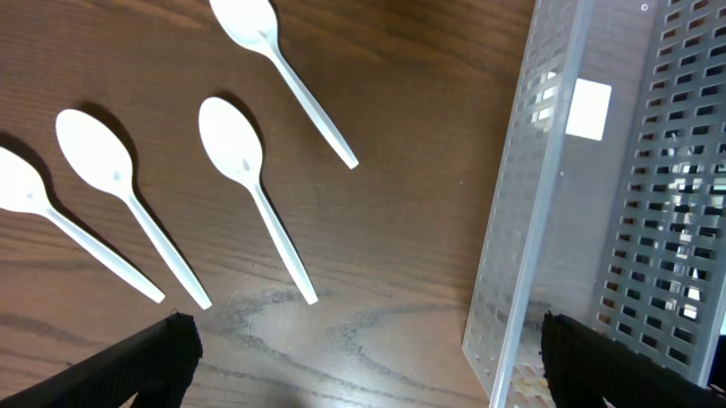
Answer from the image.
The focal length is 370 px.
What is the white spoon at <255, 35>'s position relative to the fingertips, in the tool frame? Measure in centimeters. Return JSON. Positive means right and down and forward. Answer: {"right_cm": -7.9, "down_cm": -6.5, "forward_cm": 21.9}
